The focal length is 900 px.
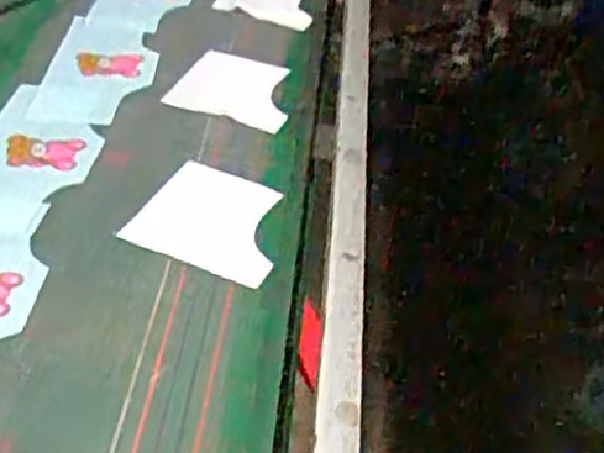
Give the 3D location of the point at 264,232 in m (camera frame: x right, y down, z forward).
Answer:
(-0.039, 0.006, 0.923)

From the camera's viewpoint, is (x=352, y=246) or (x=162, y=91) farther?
(x=162, y=91)

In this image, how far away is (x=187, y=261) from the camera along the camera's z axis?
2.790 feet

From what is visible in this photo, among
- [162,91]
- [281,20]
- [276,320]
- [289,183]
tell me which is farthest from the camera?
[281,20]

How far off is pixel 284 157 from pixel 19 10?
1.539 ft

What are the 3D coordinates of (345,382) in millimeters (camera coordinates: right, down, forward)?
(35, 131, 772)

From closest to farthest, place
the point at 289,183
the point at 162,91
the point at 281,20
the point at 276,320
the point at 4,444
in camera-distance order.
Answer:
the point at 4,444 < the point at 276,320 < the point at 289,183 < the point at 162,91 < the point at 281,20

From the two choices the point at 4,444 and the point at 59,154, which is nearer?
the point at 4,444

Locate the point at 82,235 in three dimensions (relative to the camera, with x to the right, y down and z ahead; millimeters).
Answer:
(-215, 8, 863)

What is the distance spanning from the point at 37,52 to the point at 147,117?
0.672 feet

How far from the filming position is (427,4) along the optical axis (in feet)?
8.577

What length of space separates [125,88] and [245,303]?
1.302ft

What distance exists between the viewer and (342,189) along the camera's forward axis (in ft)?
3.075

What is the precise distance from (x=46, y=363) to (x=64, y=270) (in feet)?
0.367

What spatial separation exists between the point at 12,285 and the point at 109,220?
13.8 cm

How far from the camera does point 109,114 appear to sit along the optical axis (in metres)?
1.039

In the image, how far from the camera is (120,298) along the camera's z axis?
2.677ft

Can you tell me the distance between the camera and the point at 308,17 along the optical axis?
50.31 inches

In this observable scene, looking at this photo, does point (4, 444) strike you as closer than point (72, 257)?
Yes

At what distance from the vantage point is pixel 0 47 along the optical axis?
1.122 m

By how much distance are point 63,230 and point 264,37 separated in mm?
540

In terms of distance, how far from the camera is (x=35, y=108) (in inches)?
39.17

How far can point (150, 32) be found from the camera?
3.937 feet
